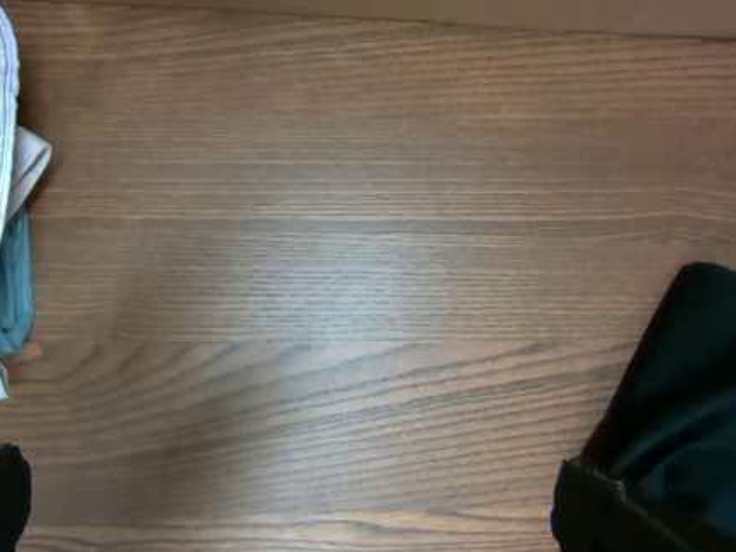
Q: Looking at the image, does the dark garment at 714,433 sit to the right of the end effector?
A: Yes.
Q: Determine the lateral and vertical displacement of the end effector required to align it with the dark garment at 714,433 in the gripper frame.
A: Move 304 millimeters right and 202 millimeters down.
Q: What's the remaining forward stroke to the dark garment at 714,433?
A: 238 millimeters in the pointing direction.
